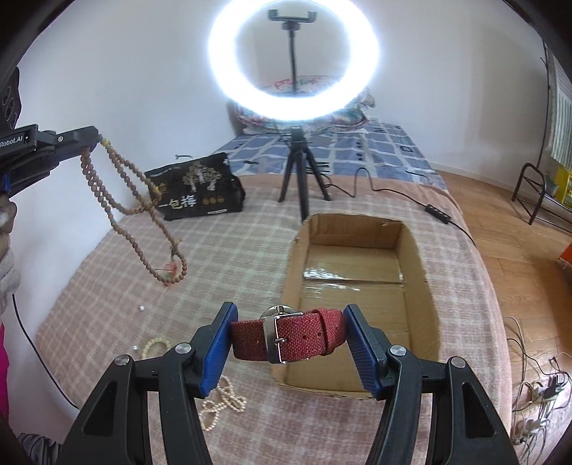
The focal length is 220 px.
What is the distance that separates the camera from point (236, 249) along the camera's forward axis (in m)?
0.40

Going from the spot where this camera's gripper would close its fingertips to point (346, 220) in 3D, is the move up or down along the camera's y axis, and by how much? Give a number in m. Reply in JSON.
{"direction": "up", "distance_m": 0.081}

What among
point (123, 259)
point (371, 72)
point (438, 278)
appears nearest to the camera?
point (371, 72)

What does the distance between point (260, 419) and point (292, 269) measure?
19.3 cm

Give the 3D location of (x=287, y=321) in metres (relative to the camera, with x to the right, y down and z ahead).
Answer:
(0.000, 0.031, 0.089)

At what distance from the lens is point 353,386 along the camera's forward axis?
0.21 m

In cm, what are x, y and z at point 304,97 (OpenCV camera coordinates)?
(2.7, -24.5, 29.7)

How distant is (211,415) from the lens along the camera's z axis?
194 mm

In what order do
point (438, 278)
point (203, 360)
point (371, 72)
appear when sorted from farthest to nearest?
point (438, 278) → point (371, 72) → point (203, 360)

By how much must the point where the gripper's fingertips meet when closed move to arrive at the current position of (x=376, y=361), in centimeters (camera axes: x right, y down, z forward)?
(3.1, 0.4, -6.3)

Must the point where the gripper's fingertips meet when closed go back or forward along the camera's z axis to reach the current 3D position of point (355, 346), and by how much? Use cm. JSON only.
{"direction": "back", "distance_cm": 4.1}

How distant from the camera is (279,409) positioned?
0.20 metres

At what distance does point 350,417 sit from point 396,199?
0.47 m

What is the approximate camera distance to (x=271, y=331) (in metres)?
0.09

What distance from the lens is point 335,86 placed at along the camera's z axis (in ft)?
0.90

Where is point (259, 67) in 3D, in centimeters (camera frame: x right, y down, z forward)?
(-20.6, -131.1, 118.4)

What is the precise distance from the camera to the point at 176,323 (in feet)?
0.96

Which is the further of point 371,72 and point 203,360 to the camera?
point 371,72

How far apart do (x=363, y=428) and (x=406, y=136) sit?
1.30m

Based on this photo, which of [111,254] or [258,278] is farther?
[111,254]

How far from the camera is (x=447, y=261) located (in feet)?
1.04

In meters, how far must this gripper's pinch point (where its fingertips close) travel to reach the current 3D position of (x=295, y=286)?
0.15

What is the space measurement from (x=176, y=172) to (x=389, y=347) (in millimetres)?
514

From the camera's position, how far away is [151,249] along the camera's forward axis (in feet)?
1.41

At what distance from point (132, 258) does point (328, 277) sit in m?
0.43

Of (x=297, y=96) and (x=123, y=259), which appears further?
(x=123, y=259)

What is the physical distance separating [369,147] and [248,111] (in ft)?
2.20
